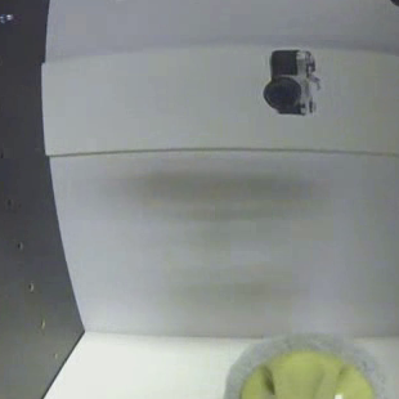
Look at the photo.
pixel 163,374 to pixel 397,66 depth separation - 4.5 cm
camera range to the white cabinet at 292,239 - 28.0 cm
viewer distance to the white crossbar at 162,103 - 26.6 cm
pixel 371,70 z-depth - 23.6 cm
point-to-point distance the white cabinet at 292,239–the white crossbar at 162,103 - 13.6 cm
depth at pixel 390,160 - 25.1 cm
viewer distance to pixel 106,150 - 28.3 cm
measured depth of pixel 23,314 - 25.9 cm
